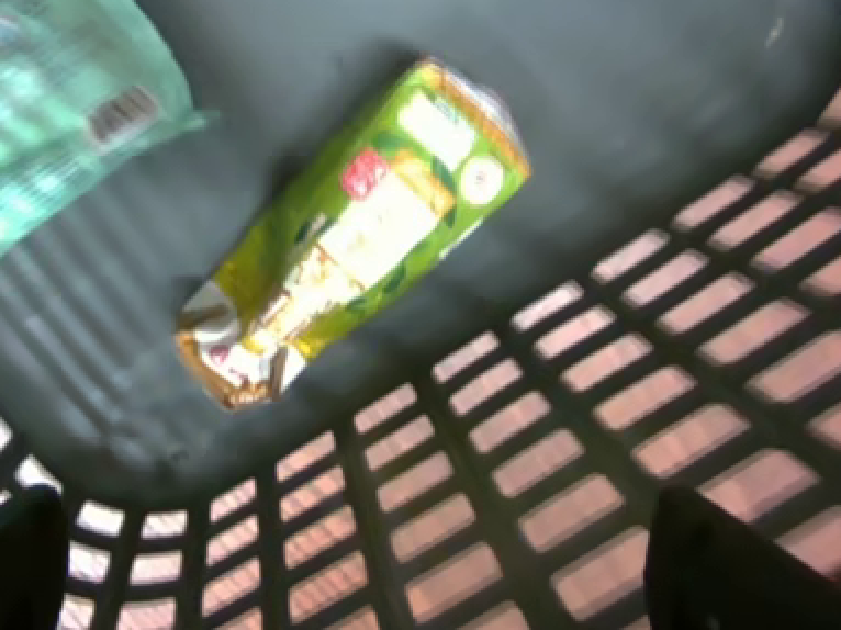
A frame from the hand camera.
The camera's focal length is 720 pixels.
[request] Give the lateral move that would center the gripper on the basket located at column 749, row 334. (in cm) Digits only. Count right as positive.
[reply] +11.4
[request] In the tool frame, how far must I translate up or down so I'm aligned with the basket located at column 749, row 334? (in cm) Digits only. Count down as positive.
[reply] +3.1
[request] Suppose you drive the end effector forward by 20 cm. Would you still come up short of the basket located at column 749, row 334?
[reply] No.
